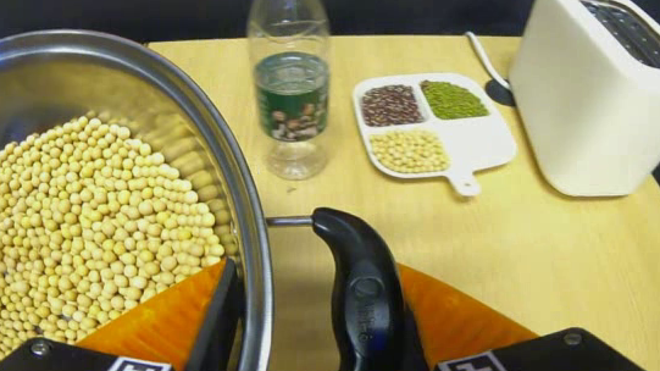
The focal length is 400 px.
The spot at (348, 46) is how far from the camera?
20.6 inches
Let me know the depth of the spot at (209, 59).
19.5 inches
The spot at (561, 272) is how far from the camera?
11.4 inches
